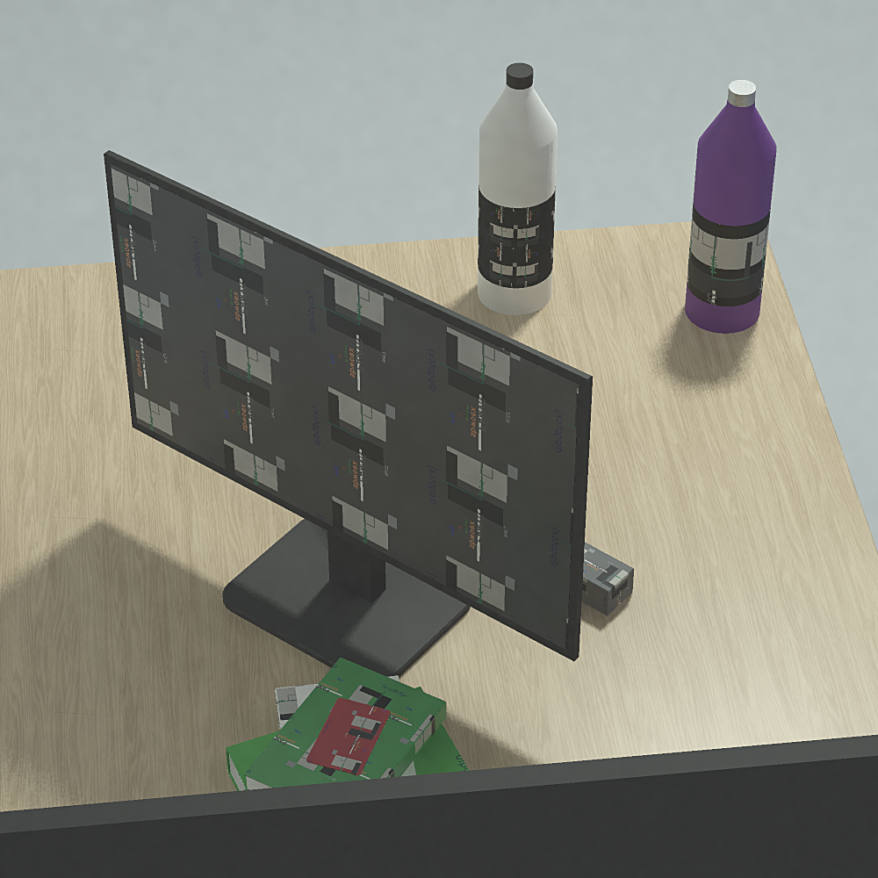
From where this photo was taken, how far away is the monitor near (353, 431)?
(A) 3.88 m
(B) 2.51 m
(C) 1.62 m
B
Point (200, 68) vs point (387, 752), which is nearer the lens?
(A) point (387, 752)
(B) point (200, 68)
A
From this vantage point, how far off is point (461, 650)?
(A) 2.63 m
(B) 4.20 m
A
